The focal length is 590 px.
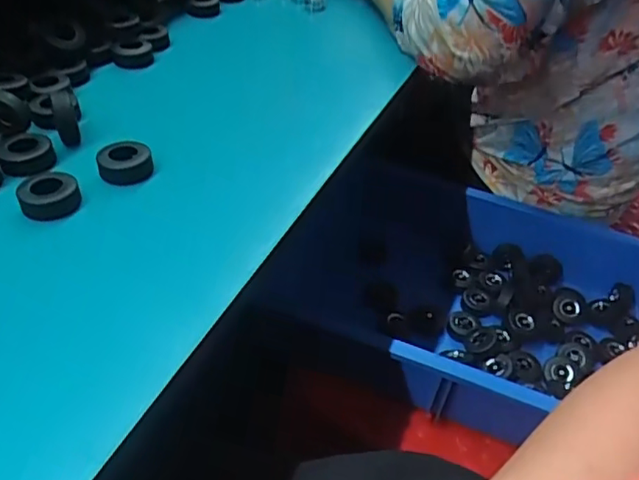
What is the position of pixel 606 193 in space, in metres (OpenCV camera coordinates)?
(0.362, -0.058, 0.740)

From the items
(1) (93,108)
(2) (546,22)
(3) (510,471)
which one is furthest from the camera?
(1) (93,108)

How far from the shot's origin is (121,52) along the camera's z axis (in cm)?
63.1

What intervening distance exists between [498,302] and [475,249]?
0.091m

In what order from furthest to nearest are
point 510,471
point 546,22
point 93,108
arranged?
point 93,108, point 546,22, point 510,471

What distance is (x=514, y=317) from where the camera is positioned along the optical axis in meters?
0.661

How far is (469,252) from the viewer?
2.482ft

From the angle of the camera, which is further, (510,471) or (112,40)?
(112,40)

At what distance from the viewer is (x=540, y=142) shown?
72.7 cm

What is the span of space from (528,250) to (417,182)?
0.558ft

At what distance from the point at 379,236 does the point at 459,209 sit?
12.6cm

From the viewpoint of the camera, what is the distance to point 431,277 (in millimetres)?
726

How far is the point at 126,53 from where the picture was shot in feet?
2.063

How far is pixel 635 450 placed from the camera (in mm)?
304

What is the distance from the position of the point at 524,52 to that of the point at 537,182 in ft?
0.662

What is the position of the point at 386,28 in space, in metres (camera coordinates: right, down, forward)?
(0.080, -0.250, 0.694)

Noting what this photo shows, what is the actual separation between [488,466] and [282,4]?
26.92 inches

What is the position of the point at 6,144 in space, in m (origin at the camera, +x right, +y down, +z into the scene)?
(-0.242, -0.074, 0.454)

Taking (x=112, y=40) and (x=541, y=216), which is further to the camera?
(x=541, y=216)

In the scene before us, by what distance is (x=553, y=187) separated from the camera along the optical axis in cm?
73.3

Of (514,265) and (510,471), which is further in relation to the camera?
(514,265)

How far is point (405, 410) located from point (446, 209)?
10.90 inches

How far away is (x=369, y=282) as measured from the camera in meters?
0.696
